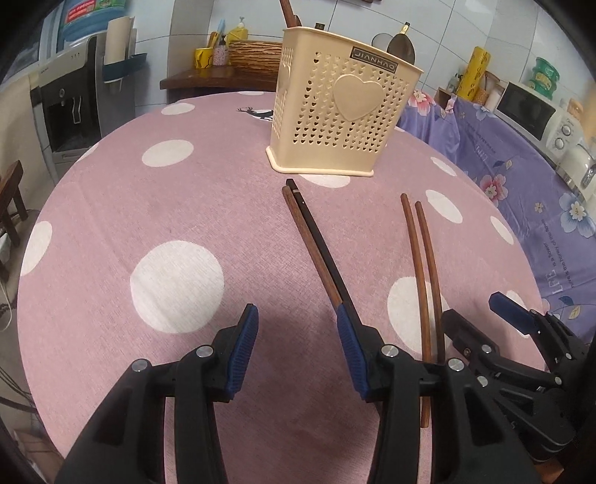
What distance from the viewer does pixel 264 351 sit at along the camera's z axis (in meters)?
0.121

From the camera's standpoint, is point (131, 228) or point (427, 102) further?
point (427, 102)

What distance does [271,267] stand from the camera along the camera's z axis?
159 mm

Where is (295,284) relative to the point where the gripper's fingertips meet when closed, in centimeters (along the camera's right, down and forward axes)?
(-0.2, -1.1, 2.4)

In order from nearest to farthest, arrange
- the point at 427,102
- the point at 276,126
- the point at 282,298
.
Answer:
the point at 282,298, the point at 276,126, the point at 427,102

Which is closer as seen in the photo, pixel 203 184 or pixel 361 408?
pixel 361 408

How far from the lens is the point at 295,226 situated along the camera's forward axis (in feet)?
0.619

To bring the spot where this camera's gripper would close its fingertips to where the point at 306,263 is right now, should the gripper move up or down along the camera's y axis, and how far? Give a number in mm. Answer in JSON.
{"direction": "up", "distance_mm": 25}

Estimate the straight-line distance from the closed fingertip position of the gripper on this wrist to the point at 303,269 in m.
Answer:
0.039

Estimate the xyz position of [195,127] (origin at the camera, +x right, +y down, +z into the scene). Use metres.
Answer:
(-0.157, -0.186, 0.285)

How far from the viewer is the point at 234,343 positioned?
0.276 ft

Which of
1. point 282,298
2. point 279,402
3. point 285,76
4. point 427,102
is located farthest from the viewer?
point 427,102

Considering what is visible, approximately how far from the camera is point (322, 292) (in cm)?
15.4

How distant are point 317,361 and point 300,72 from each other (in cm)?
21.8

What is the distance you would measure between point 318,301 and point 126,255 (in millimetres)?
147

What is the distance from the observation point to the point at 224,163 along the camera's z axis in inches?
9.09

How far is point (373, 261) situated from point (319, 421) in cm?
12.9

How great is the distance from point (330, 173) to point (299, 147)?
5.3 centimetres

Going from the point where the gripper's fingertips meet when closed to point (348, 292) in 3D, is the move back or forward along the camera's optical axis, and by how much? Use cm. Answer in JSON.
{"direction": "forward", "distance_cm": 2.7}

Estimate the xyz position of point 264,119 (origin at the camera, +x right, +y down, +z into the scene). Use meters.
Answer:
(-0.058, -0.219, 0.337)

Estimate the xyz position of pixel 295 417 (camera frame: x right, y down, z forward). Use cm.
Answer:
(-0.2, 9.0, 9.9)

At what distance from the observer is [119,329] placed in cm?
10.3

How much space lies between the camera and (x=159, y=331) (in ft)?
0.368

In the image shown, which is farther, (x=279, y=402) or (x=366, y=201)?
(x=366, y=201)

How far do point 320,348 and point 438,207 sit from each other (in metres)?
0.259

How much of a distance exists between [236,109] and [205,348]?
0.418 meters

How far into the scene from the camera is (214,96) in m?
0.401
